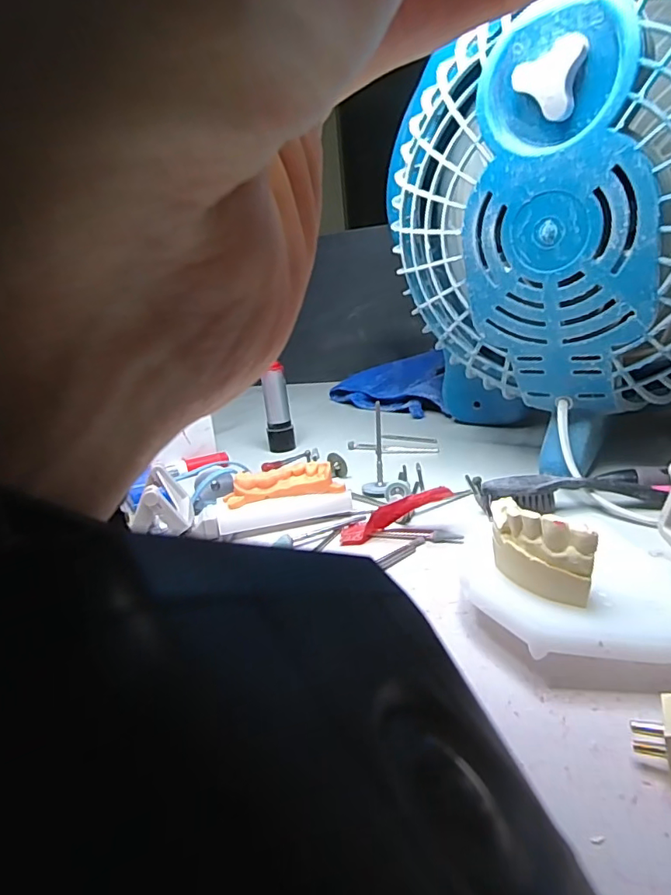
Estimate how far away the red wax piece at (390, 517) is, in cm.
22.7
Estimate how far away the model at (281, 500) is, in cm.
24.5
